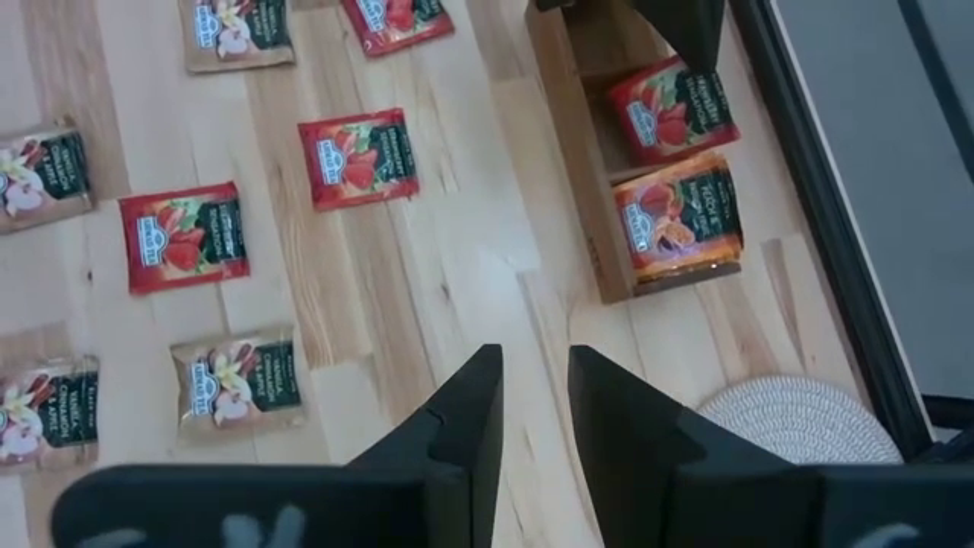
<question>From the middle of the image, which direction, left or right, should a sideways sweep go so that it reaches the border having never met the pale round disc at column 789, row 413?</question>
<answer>Left</answer>
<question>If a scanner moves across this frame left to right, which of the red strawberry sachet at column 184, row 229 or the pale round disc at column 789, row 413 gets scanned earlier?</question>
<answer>The red strawberry sachet</answer>
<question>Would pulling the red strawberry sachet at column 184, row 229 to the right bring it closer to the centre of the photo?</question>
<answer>Yes</answer>
